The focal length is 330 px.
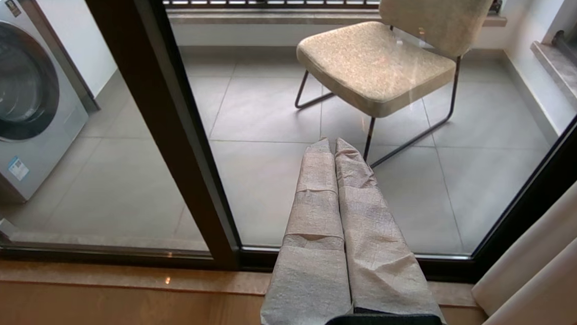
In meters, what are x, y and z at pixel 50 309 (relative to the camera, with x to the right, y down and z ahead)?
(-0.820, 0.507, 1.184)

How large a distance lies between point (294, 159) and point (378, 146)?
1.292 feet

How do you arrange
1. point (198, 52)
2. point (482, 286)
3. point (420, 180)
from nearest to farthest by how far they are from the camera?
point (482, 286)
point (420, 180)
point (198, 52)

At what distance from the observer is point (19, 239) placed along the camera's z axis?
4.423 ft

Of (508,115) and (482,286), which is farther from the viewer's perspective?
(508,115)

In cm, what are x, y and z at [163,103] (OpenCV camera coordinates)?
(-24.7, -11.5, 69.2)

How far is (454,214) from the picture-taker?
1256mm

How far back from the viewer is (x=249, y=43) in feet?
6.614

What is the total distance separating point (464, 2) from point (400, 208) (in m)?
0.817

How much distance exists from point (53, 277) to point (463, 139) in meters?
1.768

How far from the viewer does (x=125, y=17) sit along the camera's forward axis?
564 mm

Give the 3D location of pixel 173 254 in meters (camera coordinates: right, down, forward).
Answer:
(-0.412, 0.336, 1.224)

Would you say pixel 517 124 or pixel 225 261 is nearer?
pixel 225 261

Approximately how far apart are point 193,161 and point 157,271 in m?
0.633

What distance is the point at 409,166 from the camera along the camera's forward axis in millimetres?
1439

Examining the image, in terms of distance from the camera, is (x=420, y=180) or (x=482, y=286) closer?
(x=482, y=286)

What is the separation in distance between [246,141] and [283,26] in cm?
74.2

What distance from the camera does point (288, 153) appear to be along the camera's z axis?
1.552 meters

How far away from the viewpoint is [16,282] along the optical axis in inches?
49.72

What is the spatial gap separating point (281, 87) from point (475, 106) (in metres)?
1.011

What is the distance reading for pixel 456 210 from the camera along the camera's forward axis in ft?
4.152

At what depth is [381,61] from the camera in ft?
4.515

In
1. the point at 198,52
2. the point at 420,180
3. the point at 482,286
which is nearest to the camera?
the point at 482,286
